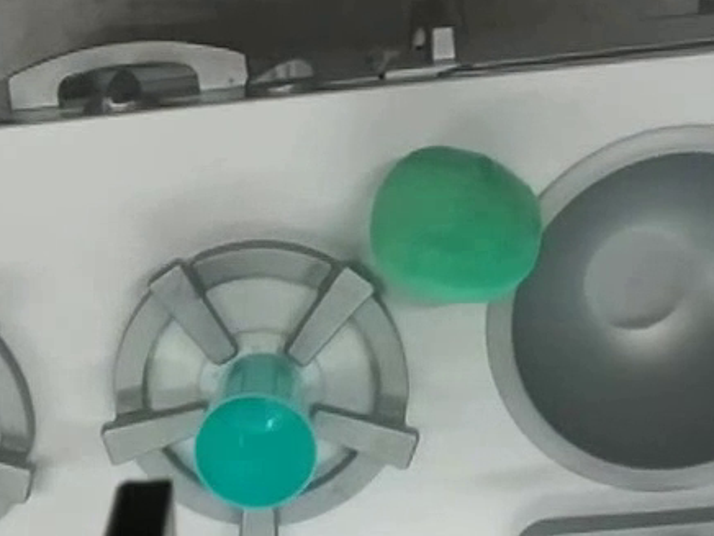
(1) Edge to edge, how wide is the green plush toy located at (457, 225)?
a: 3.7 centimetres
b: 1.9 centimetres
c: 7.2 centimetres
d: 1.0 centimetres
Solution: c: 7.2 centimetres
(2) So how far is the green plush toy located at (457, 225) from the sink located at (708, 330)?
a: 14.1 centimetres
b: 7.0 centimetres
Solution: a: 14.1 centimetres
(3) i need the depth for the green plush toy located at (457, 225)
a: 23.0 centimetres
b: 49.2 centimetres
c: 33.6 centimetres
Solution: b: 49.2 centimetres
